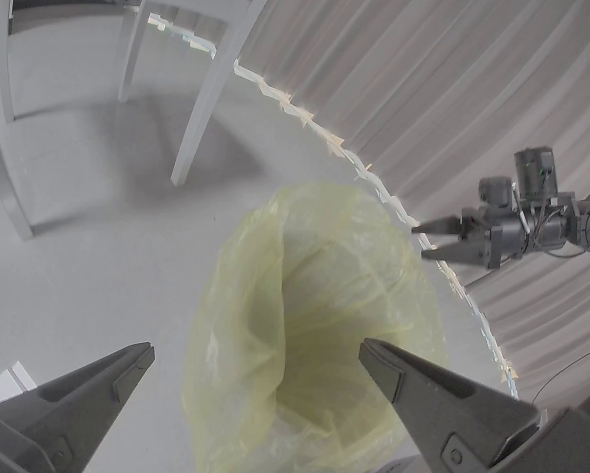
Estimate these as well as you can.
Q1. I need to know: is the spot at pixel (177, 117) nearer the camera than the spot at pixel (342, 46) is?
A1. Yes.

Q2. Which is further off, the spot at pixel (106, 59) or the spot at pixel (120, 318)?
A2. The spot at pixel (106, 59).

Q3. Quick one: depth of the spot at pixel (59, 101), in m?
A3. 0.345 m.

